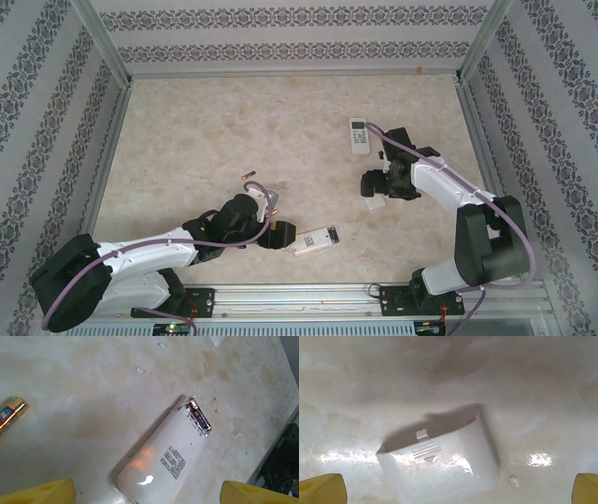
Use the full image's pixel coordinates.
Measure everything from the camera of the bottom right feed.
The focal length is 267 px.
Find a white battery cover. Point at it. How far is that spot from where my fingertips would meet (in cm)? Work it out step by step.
Where the fingertips would meet: at (459, 487), depth: about 9.3 cm
White battery cover: at (441, 461), depth: about 12.3 cm
Ahead = object depth - fingertip depth = 12.3 - 9.3 = 3.0 cm
Right of the fingertips: about -0.8 cm
Down from the fingertips: about 0.0 cm
Distance = sqrt(ahead^2 + right^2 + down^2) = sqrt(3.0^2 + (-0.8)^2 + 0.0^2) = 3.1 cm
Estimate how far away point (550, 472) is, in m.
0.13
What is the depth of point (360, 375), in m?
0.13
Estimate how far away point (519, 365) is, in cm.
12.1
